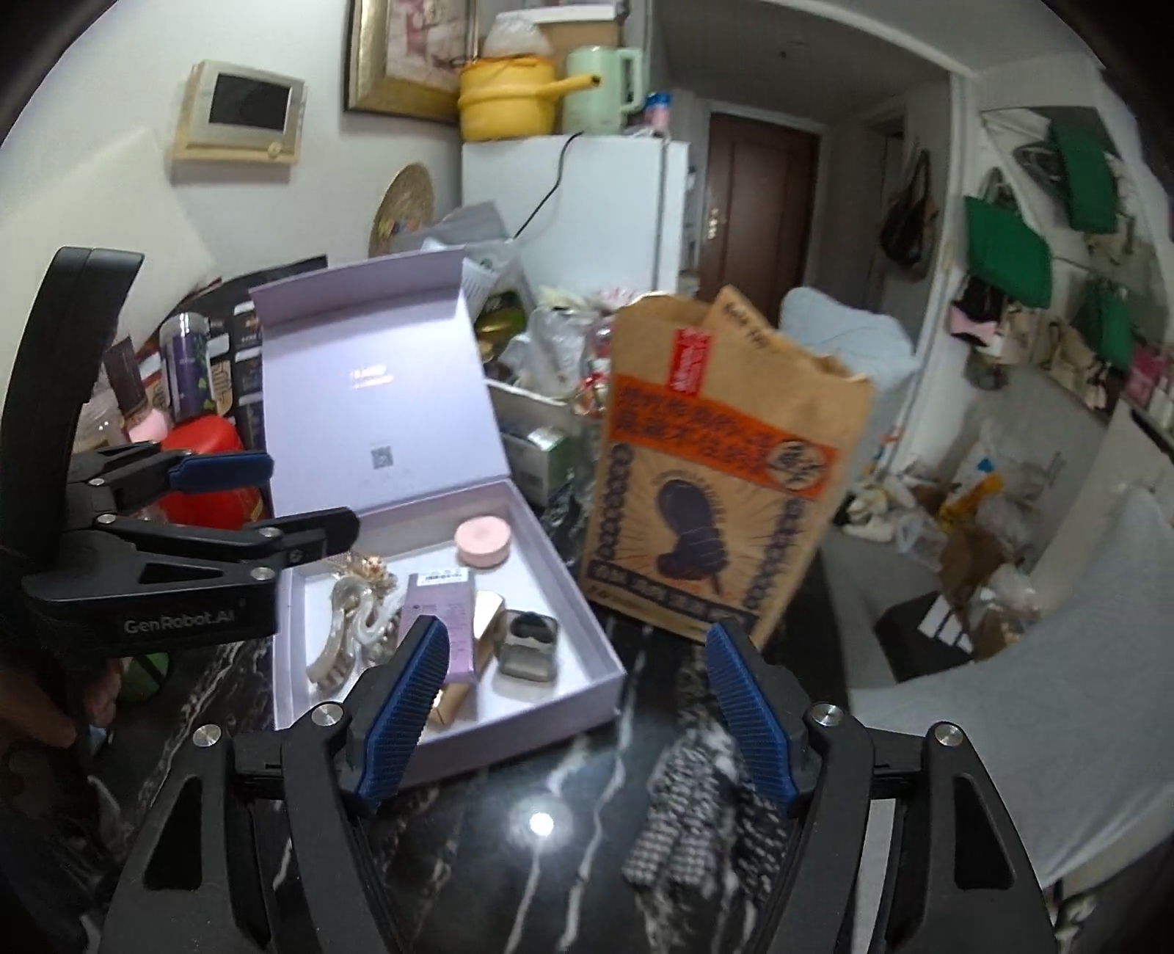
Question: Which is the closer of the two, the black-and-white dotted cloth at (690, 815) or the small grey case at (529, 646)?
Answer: the black-and-white dotted cloth

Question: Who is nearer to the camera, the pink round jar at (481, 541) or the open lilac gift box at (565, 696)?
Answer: the open lilac gift box

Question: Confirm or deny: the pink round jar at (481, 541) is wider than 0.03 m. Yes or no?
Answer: yes

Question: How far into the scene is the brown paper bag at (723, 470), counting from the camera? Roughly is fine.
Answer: approximately 0.26 m

